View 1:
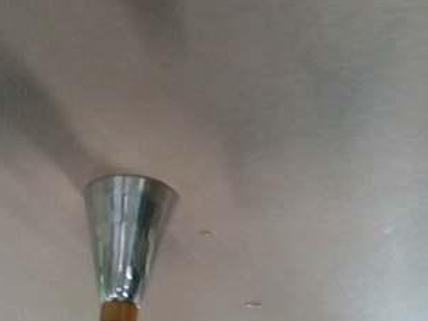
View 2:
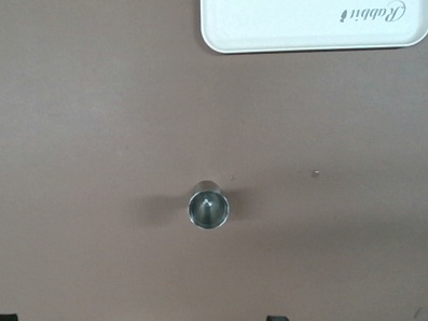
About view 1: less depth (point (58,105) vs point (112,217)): Point (58,105)
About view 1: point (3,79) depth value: 0.162 m
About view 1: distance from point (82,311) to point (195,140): 0.237 m
